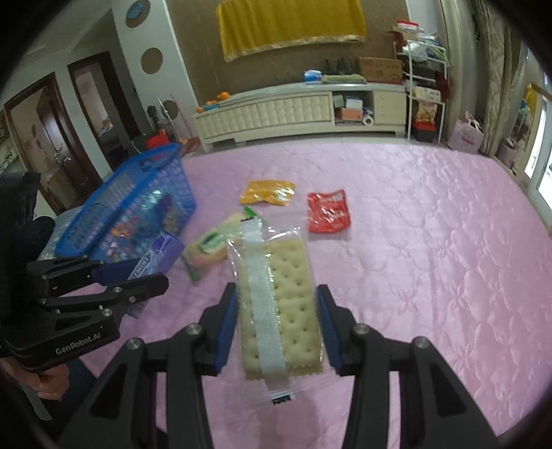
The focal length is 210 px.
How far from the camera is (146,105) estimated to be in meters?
1.607

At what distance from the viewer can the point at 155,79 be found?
4.605 feet

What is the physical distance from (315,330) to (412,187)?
0.346 metres

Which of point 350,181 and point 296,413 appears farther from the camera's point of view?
point 350,181

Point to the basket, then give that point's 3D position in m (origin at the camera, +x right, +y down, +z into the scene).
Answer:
(114, 190), at (-0.321, -0.088, 0.318)

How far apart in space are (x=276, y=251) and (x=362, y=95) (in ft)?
5.330

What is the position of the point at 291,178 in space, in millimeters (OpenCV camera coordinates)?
(27, -110, 404)

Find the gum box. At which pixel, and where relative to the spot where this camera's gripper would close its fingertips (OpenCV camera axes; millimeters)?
(157,254), offset (-104, -20, 31)

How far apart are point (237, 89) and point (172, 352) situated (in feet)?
6.666

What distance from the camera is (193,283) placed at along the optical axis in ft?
0.913

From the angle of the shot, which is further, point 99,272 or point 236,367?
point 236,367

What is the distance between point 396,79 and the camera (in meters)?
1.032

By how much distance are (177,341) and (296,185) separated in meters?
0.351

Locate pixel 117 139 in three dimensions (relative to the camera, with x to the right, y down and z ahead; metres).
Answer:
(-3.091, -1.838, 2.887)

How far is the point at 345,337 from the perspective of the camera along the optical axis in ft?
0.239

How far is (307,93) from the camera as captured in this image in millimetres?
1231

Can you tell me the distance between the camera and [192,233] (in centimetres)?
35.0

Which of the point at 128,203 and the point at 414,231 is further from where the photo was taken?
the point at 414,231

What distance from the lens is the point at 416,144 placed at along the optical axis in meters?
1.207
